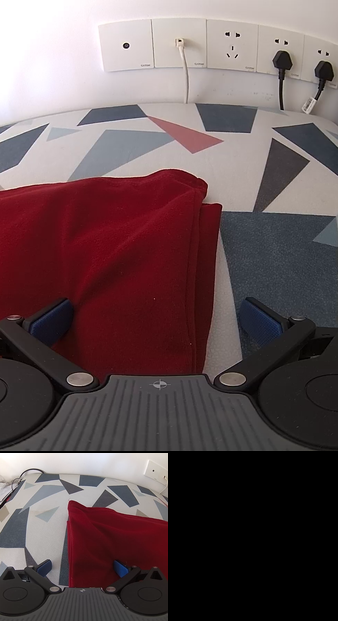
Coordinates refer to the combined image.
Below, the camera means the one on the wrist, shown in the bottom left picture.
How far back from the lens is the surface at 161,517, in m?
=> 0.251 meters.
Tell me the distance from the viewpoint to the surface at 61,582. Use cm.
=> 13.4 centimeters.
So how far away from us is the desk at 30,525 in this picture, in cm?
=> 19.5 centimeters.
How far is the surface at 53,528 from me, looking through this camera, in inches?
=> 7.5 inches.
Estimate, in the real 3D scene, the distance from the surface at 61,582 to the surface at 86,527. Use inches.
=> 3.9 inches.
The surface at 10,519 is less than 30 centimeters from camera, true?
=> Yes.
